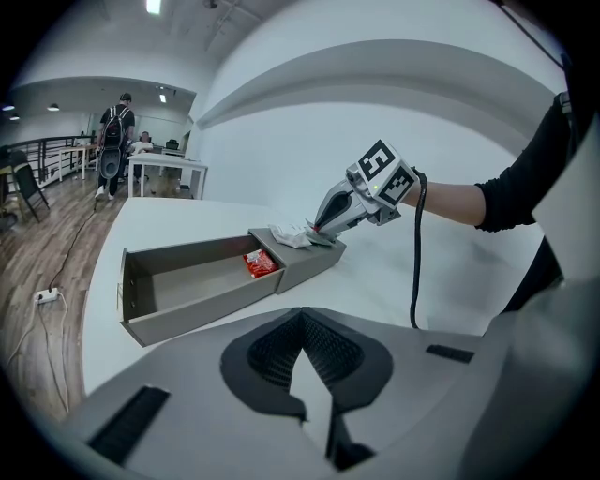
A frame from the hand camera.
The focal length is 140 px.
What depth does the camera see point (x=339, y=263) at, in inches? Around 17 inches
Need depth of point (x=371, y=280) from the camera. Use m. Around 0.40 metres
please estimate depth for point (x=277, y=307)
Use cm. Around 21 centimetres
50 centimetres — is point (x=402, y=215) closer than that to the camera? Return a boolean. True
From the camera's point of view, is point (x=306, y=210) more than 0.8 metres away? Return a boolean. False
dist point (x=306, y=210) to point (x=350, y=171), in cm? Around 39 centimetres
